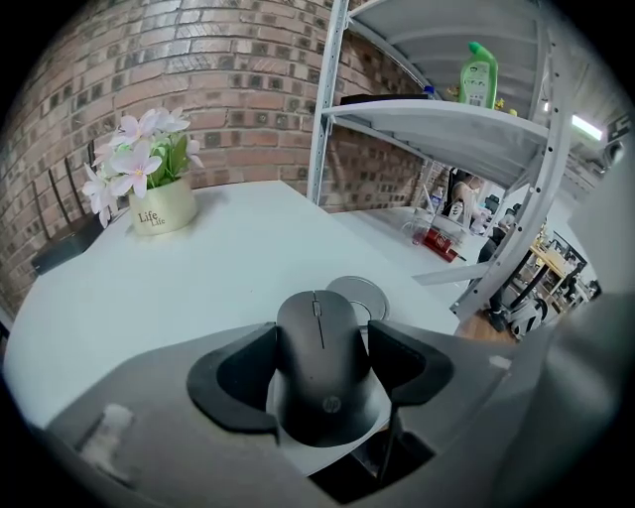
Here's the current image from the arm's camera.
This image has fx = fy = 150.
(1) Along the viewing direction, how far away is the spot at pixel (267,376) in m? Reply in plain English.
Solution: The camera is separated from the spot at pixel (267,376) by 0.068 metres.
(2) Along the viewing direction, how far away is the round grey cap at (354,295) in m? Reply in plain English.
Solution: The camera is separated from the round grey cap at (354,295) by 0.144 metres.
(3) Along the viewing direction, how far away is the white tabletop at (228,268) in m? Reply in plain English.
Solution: The camera is separated from the white tabletop at (228,268) by 0.152 metres.
